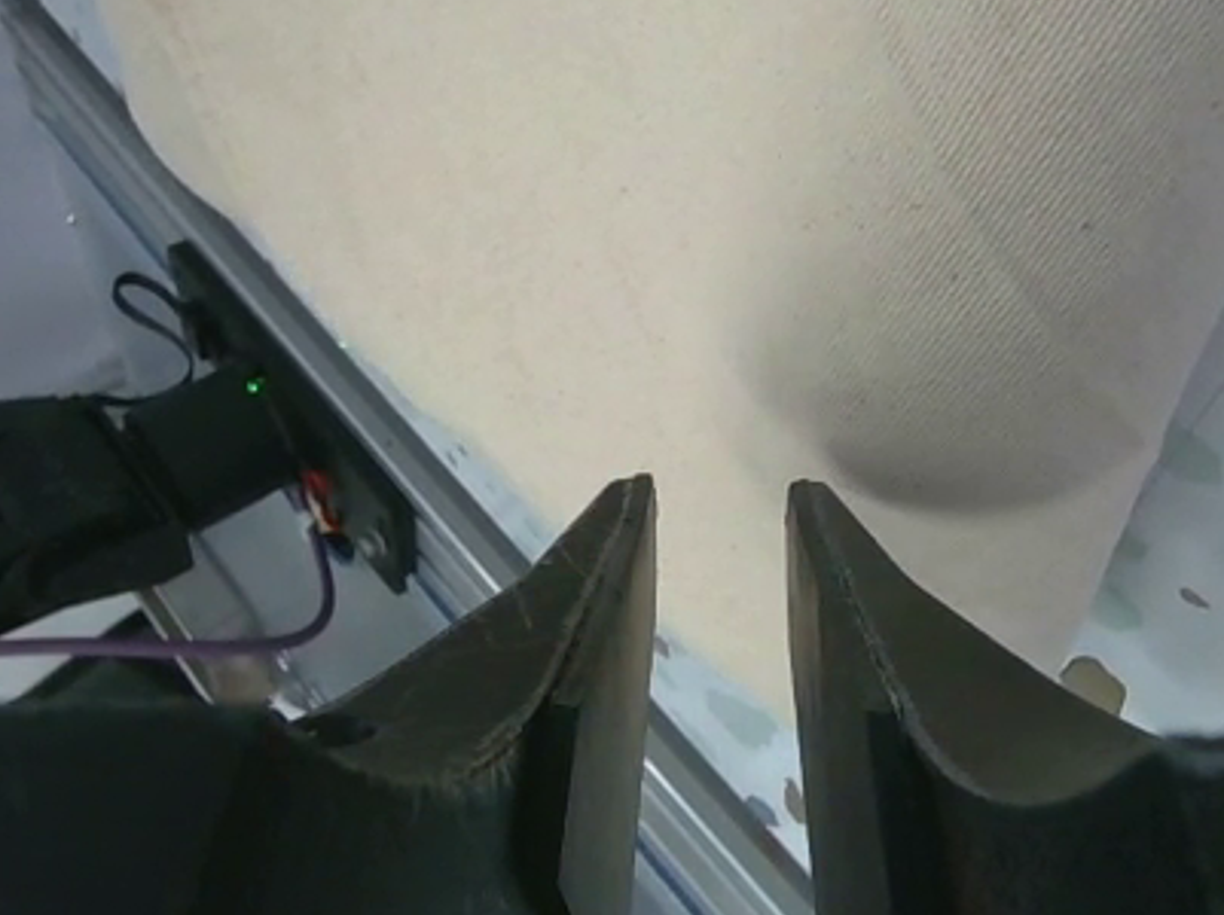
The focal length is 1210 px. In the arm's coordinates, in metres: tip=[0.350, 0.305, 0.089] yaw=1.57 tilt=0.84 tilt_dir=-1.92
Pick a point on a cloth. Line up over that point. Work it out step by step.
Cloth: pixel (761, 44)
Where the gripper would land: (802, 451)
Gap right in the image ≈ -0.009 m
Gap up in the image ≈ 0.053 m
Image right, in the arm's axes = (cos(yaw), sin(yaw)) = (cos(1.57), sin(1.57)) = (0.001, 1.000)
Image up, in the arm's axes = (-sin(yaw), cos(yaw)) = (-1.000, 0.001)
Move = gap right × image right + gap up × image up = -0.009 × (0.001, 1.000) + 0.053 × (-1.000, 0.001) = (-0.053, -0.009) m
New position = tip + move = (0.350, 0.305) + (-0.053, -0.009) = (0.297, 0.296) m
Distance to move = √((-0.053)² + (-0.009)²) = 0.054 m
Lined up before moving (within 0.02 m)? 0.054 ≥ 0.02, so no
